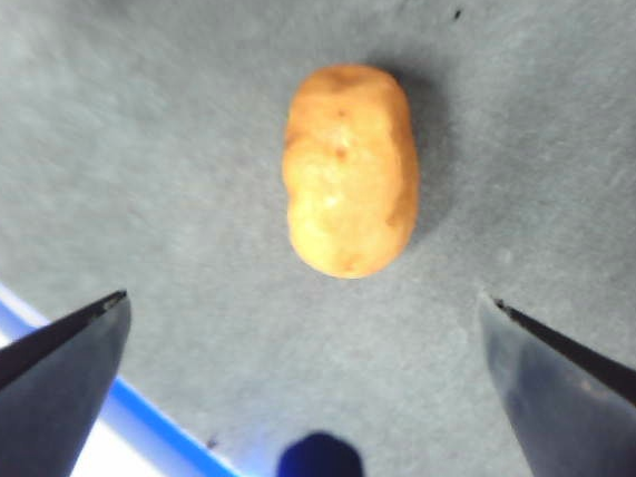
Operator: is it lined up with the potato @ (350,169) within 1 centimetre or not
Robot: No
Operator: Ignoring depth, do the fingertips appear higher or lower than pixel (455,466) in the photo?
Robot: Higher
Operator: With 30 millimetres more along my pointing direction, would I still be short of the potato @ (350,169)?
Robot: Yes
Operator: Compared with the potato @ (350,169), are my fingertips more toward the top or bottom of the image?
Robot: Bottom
